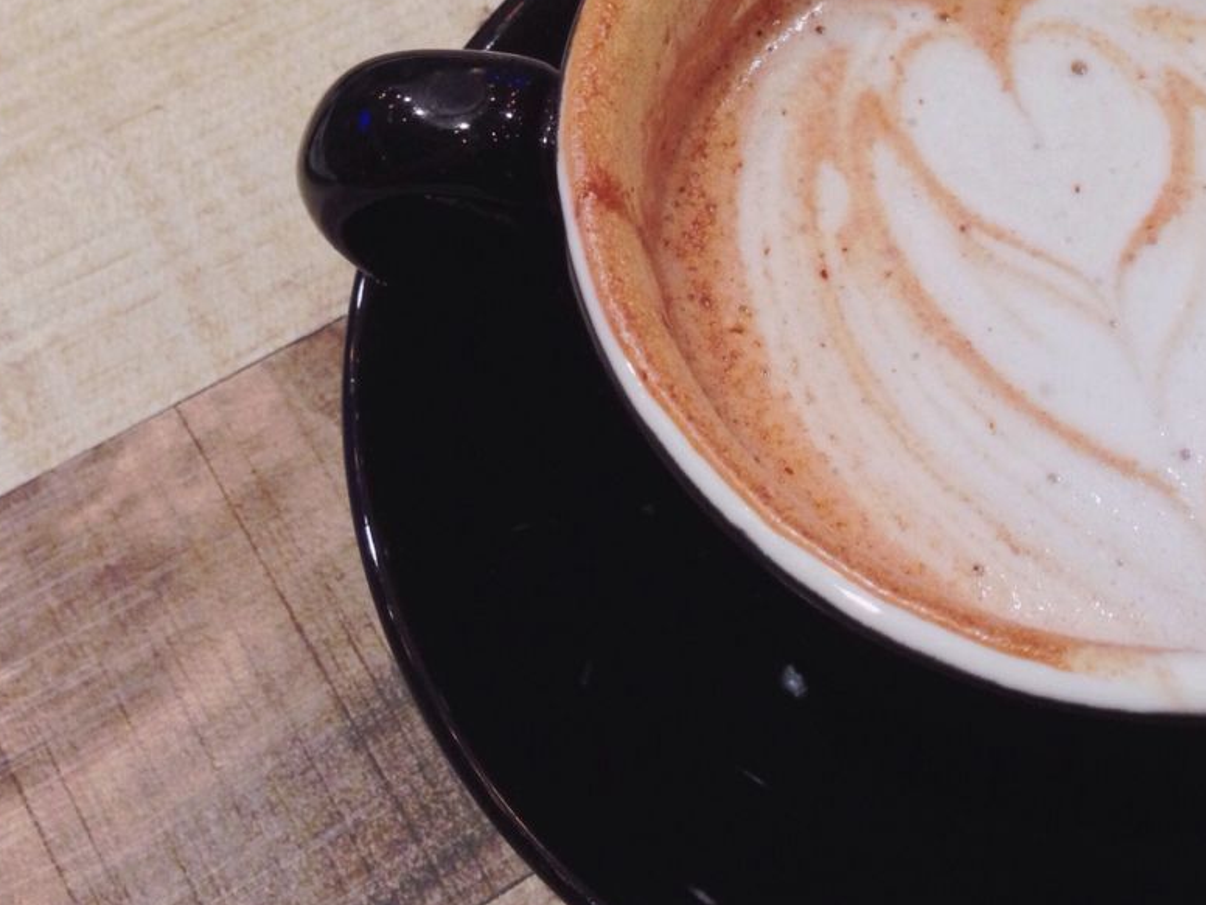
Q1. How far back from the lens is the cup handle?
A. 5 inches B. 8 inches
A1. B. 8 inches

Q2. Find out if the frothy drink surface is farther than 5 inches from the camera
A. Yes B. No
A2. A. Yes

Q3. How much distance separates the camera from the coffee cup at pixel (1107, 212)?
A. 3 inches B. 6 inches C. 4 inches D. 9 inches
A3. D. 9 inches

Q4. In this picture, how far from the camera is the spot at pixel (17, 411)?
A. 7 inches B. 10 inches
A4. B. 10 inches

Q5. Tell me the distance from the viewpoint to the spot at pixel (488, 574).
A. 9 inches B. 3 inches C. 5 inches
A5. A. 9 inches

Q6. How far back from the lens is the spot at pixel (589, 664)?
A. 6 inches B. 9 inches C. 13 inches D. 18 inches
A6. B. 9 inches

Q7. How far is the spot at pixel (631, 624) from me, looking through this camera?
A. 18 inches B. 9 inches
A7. B. 9 inches

